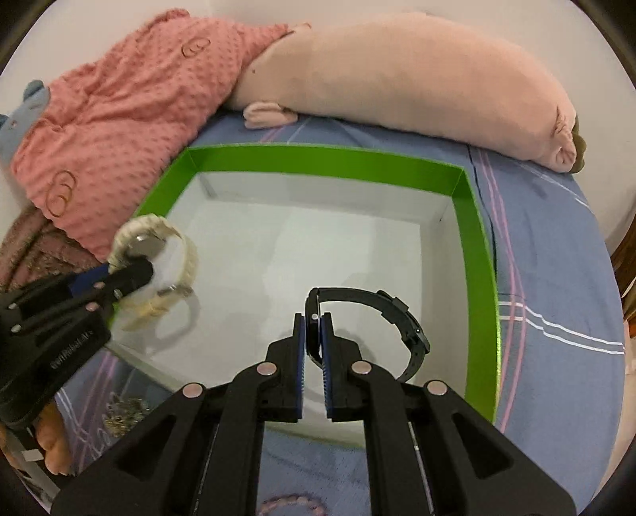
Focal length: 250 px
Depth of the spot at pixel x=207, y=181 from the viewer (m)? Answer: 0.250
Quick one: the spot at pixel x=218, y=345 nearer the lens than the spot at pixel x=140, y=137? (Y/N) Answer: Y
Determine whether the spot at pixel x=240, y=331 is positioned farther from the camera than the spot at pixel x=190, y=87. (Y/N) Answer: N
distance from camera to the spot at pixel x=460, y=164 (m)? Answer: 0.286
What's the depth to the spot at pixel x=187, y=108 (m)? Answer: 0.300
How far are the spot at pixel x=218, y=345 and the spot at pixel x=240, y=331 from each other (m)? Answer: 0.022
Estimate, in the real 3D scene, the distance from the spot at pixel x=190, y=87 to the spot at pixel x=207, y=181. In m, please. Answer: 0.206
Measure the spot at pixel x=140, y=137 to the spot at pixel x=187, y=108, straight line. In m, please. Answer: 0.093
